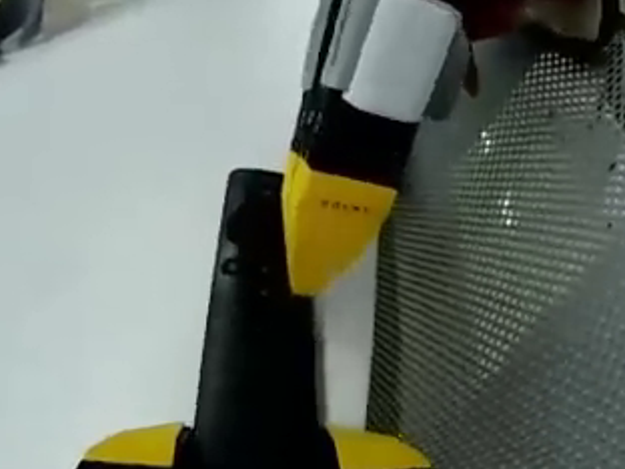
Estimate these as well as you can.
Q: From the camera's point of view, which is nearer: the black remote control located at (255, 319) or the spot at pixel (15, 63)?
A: the black remote control located at (255, 319)
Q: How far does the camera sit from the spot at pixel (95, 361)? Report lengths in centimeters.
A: approximately 13.9 centimeters
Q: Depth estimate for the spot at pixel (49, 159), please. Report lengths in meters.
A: approximately 0.233 meters
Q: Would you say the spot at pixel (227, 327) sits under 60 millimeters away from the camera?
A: no
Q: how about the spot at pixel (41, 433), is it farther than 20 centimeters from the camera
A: no
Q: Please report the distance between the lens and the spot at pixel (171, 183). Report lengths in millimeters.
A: approximately 220 millimeters
